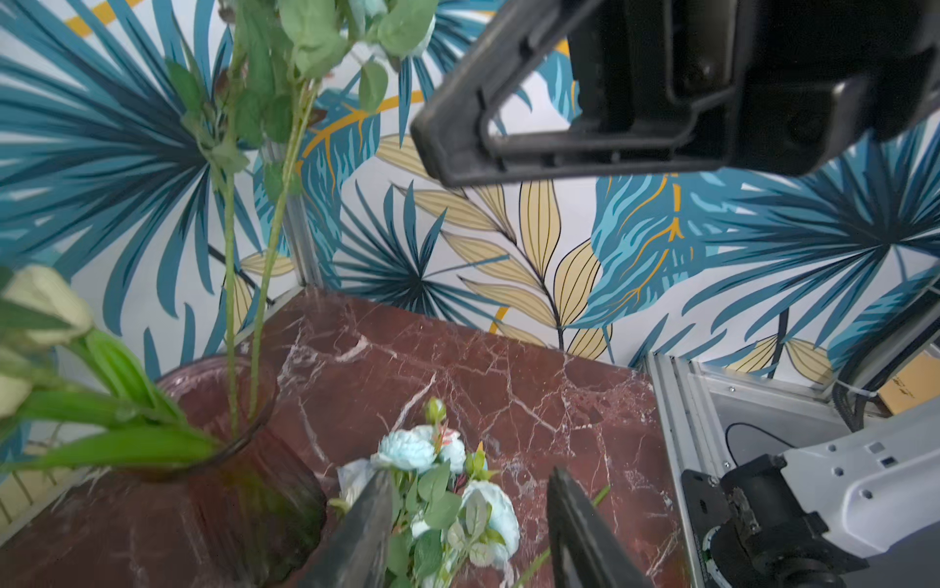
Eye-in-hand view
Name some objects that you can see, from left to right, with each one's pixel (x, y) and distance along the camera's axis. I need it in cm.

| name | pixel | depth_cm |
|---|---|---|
| dark red glass vase | [259, 511] | 28.1 |
| light blue flower bouquet | [448, 513] | 34.1 |

